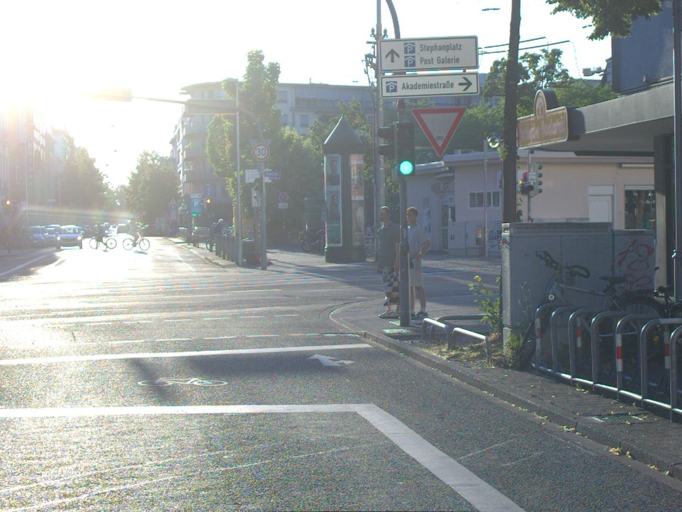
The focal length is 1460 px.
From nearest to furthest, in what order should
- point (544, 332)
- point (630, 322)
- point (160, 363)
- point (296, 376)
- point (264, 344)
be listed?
1. point (630, 322)
2. point (544, 332)
3. point (296, 376)
4. point (160, 363)
5. point (264, 344)

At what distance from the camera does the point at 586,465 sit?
31.6 feet

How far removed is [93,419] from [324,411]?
1983mm

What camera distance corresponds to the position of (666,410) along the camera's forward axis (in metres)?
11.4

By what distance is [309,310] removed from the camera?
2661 centimetres

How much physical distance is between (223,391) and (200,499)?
18.4 feet

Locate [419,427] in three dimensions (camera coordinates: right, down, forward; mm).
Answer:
(612, 1332, 11452)

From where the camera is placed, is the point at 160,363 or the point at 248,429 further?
the point at 160,363

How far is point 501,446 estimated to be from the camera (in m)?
10.5

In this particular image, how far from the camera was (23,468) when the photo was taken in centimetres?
940

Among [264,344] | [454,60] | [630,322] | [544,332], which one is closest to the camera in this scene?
[630,322]

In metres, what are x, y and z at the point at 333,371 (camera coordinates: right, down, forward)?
(-0.08, 1.24, 15.84)

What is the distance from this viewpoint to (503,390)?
13.6 metres

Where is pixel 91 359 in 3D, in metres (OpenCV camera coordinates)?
(-2.95, 1.20, 17.25)

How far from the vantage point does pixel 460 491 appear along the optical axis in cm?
870

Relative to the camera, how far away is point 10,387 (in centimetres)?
1429

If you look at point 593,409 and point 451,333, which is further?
point 451,333

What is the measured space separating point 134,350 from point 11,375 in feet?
10.9

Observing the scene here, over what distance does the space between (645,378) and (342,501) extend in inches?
260

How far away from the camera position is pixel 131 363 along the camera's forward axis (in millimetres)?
16487

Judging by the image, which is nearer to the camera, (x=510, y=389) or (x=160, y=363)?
(x=510, y=389)

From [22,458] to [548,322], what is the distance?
5974mm

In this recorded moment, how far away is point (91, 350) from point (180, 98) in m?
30.8
